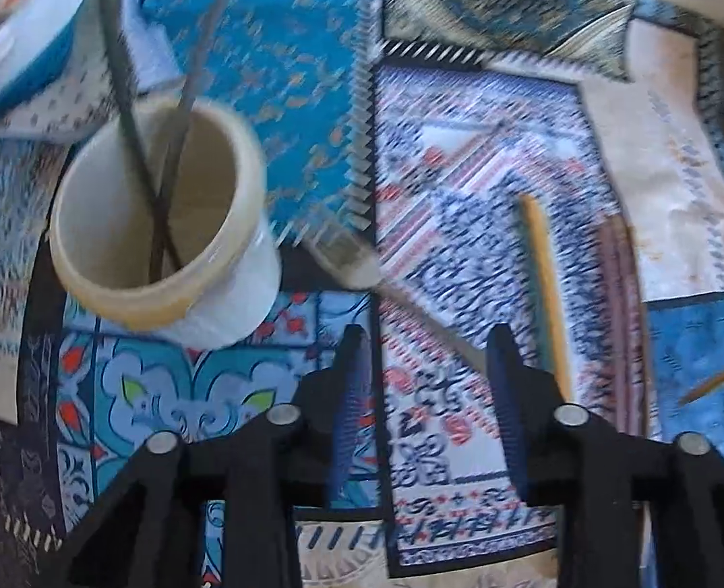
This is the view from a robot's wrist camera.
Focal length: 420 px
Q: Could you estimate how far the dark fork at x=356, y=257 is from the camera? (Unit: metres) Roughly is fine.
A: roughly 0.23 metres
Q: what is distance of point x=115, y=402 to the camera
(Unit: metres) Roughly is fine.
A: roughly 0.20 metres
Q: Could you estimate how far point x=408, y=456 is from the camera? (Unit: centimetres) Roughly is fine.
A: roughly 20 centimetres
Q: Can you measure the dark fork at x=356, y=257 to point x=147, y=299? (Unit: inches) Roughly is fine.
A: roughly 5 inches
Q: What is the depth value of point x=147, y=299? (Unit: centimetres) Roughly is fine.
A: roughly 12 centimetres
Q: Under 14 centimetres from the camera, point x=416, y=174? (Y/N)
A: N
